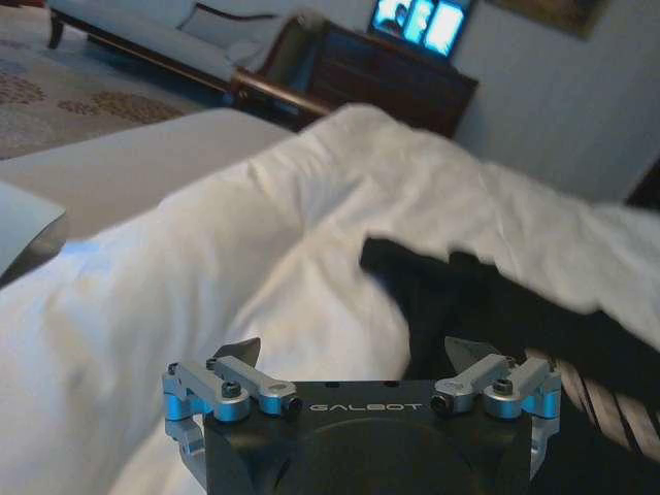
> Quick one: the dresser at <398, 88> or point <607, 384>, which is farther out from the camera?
Comparing how far point <607, 384> and the dresser at <398, 88> are from the camera, the farther is the dresser at <398, 88>.
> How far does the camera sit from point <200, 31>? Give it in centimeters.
Point <200, 31> sits 330.8 centimeters from the camera.
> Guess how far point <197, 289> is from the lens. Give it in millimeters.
Point <197, 289> sits 322 millimeters from the camera.
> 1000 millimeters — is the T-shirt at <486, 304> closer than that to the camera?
Yep.
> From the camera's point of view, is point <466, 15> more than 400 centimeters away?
Nope.
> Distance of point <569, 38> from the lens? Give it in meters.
From where the picture was taken, point <569, 38> is about 2.939 meters away.
